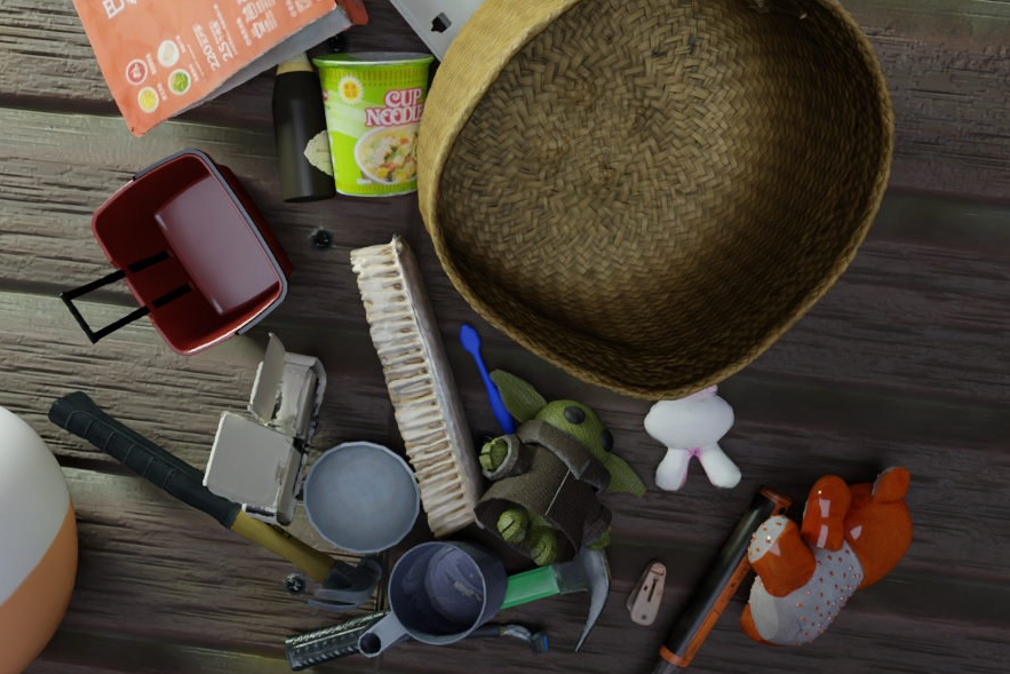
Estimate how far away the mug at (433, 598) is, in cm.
91.1
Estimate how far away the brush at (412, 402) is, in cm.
91.1
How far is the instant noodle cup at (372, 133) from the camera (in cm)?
86.0
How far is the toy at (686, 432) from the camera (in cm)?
92.5
